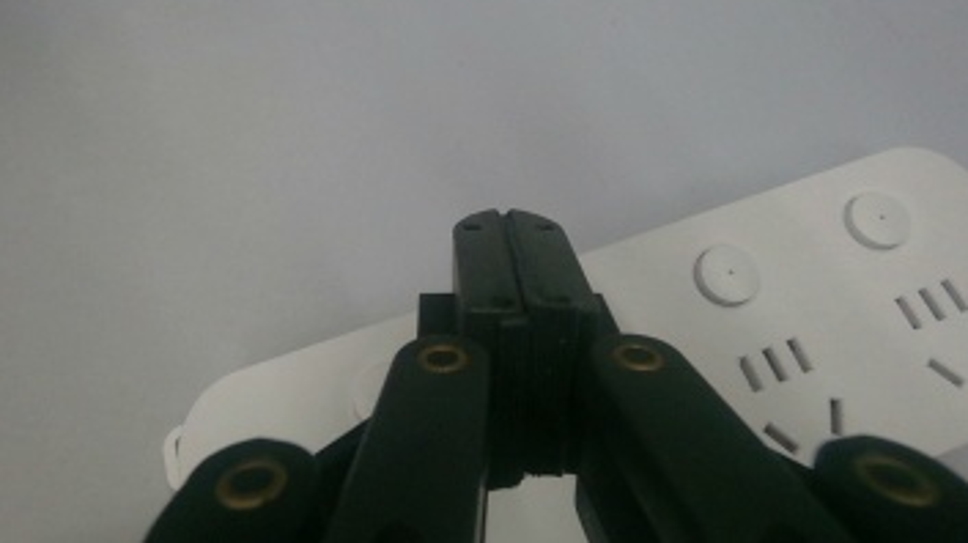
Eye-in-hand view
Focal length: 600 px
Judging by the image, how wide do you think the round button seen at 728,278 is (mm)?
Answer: ~14 millimeters
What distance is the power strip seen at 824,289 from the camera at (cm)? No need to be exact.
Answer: ~14 centimeters
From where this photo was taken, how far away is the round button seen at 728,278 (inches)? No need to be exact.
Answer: ~5 inches
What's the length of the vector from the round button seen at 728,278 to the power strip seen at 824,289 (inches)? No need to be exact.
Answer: ~1 inch
